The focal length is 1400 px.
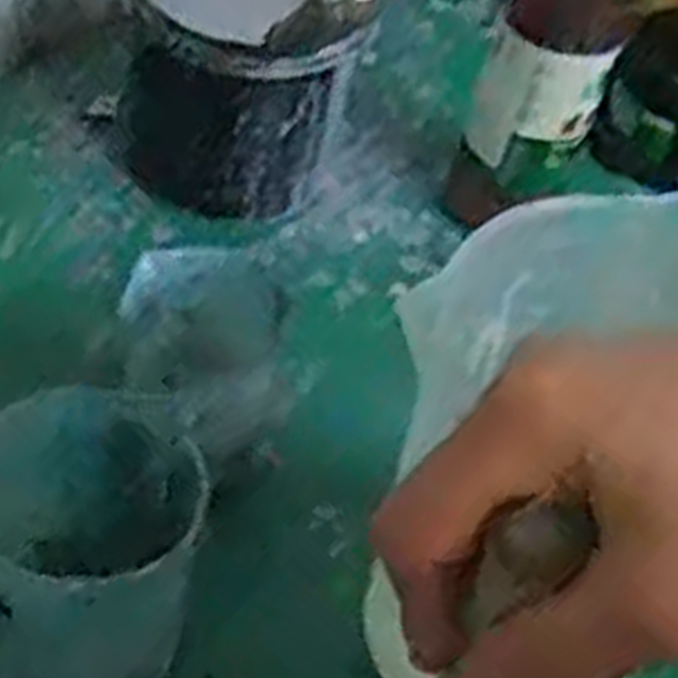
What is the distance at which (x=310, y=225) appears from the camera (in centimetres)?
79.6

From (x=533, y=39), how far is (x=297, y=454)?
235mm

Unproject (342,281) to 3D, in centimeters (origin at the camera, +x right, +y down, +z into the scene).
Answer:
(0.1, -3.0, 75.7)

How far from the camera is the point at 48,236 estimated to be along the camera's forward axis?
766mm

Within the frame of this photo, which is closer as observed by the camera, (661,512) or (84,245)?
(661,512)

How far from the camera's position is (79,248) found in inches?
30.11

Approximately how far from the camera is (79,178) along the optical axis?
788 millimetres

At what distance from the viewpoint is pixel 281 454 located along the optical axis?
65.0 centimetres

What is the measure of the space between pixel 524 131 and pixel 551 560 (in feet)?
1.53

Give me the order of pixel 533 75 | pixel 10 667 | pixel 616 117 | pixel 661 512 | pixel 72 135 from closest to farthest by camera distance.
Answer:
pixel 661 512
pixel 10 667
pixel 533 75
pixel 72 135
pixel 616 117

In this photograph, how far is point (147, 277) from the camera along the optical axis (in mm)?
628

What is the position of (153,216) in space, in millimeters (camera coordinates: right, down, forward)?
(-103, -68, 781)

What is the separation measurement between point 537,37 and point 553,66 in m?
0.02

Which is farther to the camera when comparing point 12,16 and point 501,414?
point 12,16

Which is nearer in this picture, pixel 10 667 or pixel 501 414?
pixel 501 414

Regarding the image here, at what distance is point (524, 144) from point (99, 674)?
0.38 meters

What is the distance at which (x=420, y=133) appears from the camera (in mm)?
863

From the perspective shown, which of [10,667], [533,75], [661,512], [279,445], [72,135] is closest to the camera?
[661,512]

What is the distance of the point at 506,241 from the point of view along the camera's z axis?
0.53 metres

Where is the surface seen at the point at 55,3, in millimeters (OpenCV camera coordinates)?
(-175, -206, 874)

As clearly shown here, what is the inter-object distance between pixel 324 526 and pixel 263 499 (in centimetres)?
3.4

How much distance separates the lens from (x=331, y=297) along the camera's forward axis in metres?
0.74

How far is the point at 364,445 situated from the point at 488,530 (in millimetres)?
379
